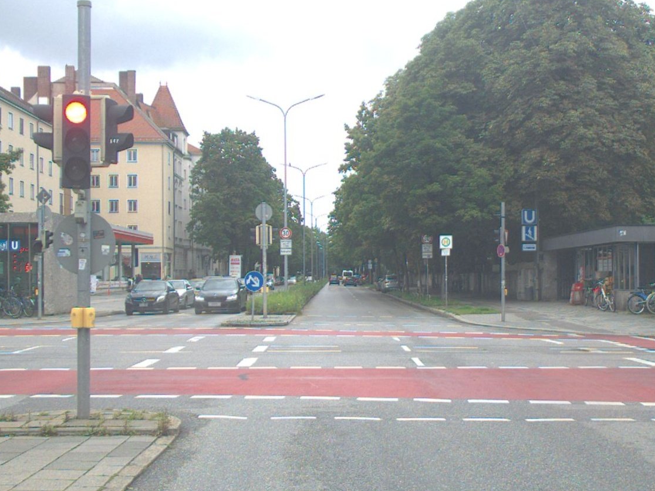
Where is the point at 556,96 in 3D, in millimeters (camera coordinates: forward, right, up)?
(45541, 11019, 6847)

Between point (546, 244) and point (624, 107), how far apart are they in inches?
316

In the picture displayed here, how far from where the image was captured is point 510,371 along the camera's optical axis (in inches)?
599

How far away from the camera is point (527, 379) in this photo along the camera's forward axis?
1387cm

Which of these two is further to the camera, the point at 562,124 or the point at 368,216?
the point at 368,216

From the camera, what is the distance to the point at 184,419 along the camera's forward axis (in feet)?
31.9

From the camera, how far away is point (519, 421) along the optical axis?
10.1 metres

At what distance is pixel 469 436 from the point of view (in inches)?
360

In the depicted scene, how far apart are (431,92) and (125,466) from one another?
41906 millimetres

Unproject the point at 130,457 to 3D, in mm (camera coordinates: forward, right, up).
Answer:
(7720, -1604, -1645)

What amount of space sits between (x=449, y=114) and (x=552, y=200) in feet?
22.2

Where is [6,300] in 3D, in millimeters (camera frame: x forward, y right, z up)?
(34844, -11657, -1902)

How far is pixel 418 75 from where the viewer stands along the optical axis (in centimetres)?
5336

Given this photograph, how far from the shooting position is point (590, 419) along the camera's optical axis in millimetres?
10275

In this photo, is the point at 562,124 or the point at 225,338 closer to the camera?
the point at 225,338

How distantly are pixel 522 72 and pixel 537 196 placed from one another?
5893 millimetres

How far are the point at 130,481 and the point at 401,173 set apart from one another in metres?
40.6

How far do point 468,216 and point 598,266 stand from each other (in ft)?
26.2

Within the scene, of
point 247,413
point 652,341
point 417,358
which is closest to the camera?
point 247,413

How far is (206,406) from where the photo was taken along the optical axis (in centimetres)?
1121

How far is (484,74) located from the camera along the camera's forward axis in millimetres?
49948

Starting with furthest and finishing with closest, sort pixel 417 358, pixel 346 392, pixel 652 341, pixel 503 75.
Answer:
1. pixel 503 75
2. pixel 652 341
3. pixel 417 358
4. pixel 346 392

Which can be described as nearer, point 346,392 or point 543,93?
point 346,392
